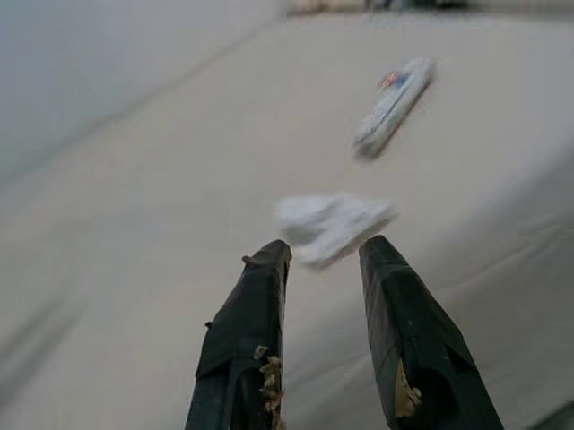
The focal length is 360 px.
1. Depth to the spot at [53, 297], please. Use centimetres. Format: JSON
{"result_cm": 35.4}
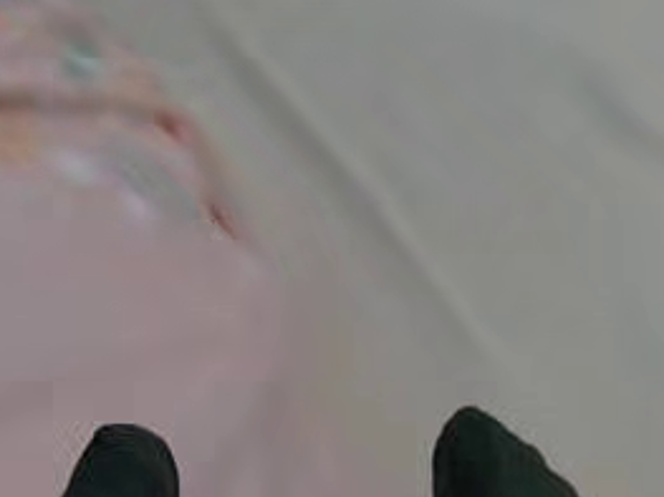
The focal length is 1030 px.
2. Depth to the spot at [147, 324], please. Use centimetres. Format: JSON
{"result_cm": 37.6}
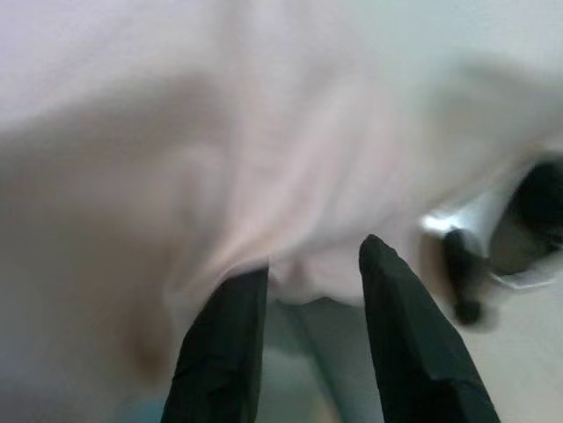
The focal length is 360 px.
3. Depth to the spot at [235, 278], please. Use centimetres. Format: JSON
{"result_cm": 8.5}
